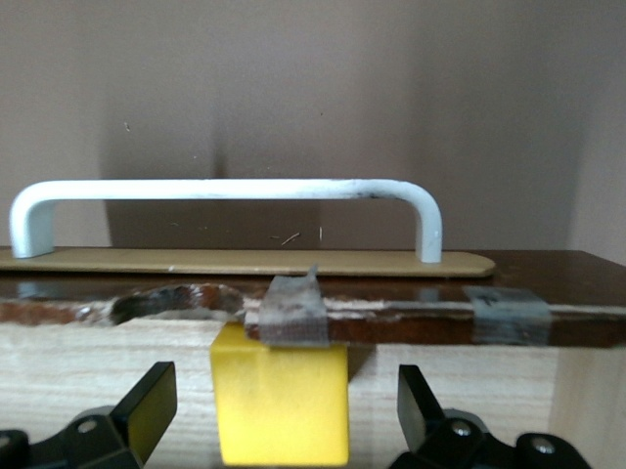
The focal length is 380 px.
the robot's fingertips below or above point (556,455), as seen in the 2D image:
above
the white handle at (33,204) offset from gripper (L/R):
10 centimetres to the left
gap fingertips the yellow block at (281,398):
3 centimetres
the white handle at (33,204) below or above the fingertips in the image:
above
